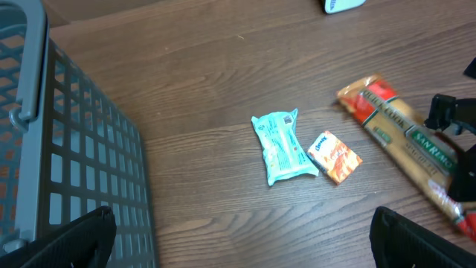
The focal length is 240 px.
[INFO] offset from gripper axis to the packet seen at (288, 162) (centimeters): 8 to the right and 14 down
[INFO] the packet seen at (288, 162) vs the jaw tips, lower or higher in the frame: higher
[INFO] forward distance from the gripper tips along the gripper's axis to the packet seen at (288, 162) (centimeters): 26
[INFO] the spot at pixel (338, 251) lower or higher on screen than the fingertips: lower
